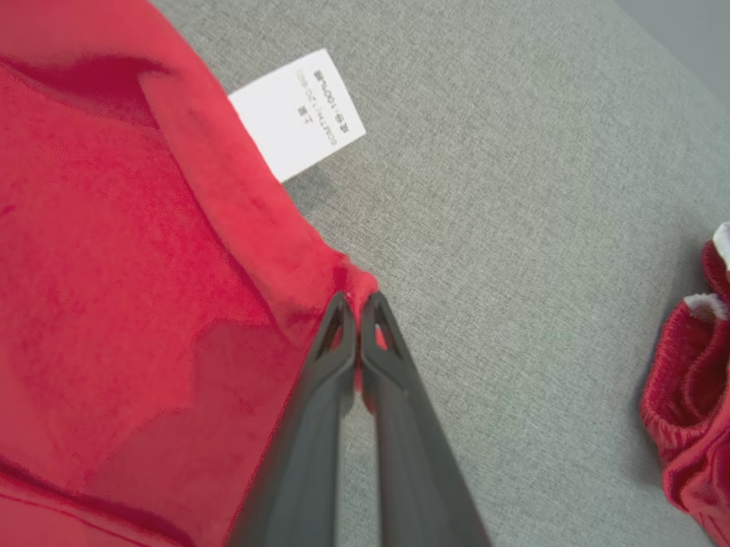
depth at pixel (591, 406)	19.6 centimeters.
estimated depth of pixel (647, 146)	23.4 centimeters.
sensor-to-pixel (62, 239) distance	12.5 centimeters.
